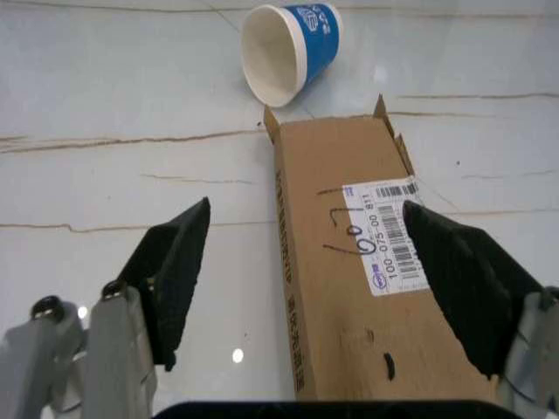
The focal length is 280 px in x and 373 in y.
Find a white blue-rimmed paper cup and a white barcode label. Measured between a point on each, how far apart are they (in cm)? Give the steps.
White blue-rimmed paper cup: pixel (290, 41), depth ≈ 29.9 cm
White barcode label: pixel (373, 195), depth ≈ 20.3 cm
Offset across the image ≈ 13.8 cm
Depth offset = 29.9 - 20.3 = 9.6 cm
Straight-line distance = √(offset across the image² + depth offset²) = √(13.8² + 9.6²) = 16.8 cm
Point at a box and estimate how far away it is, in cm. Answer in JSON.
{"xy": [344, 327], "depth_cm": 15.1}
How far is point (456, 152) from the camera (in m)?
0.28
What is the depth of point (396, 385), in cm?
13.6
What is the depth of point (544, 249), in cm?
22.1
